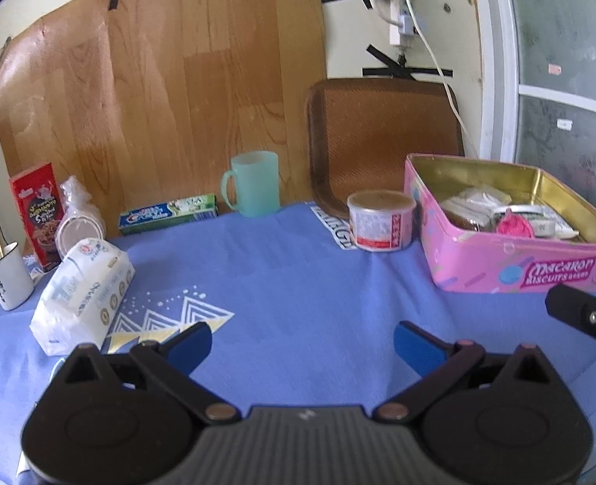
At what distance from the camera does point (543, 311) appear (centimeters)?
21.1 cm
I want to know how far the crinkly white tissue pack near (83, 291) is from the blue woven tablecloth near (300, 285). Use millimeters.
228 mm
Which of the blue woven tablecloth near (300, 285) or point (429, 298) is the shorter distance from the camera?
point (429, 298)
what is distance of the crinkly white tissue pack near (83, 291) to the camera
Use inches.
9.1 in
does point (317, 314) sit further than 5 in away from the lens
yes
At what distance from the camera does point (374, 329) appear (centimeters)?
22.6 cm
